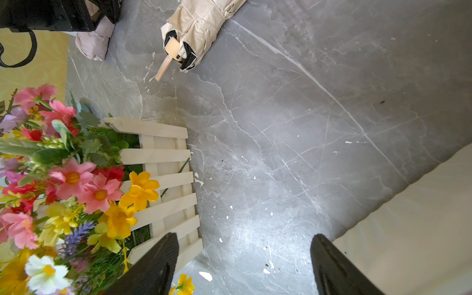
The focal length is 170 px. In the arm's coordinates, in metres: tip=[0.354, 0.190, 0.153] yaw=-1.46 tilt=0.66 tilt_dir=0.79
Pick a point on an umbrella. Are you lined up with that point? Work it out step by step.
Umbrella: at (192, 27)
Spot straight below the gripper: (288, 191)
Gap right in the image ≈ -0.123 m
Gap up in the image ≈ 0.215 m
Image right, in the arm's axes = (cos(yaw), sin(yaw)) = (cos(-1.46), sin(-1.46)) = (0.111, -0.994)
Image up, in the arm's axes = (-sin(yaw), cos(yaw)) = (0.994, 0.111)
Move = gap right × image right + gap up × image up = -0.123 × (0.111, -0.994) + 0.215 × (0.994, 0.111) = (0.200, 0.146) m
New position = tip + move = (0.354, 0.190) + (0.200, 0.146) = (0.554, 0.336) m
Length of the move = √(0.200² + 0.146²) = 0.248 m
Lined up (within 0.02 m)? 0.248 ≥ 0.02, so no
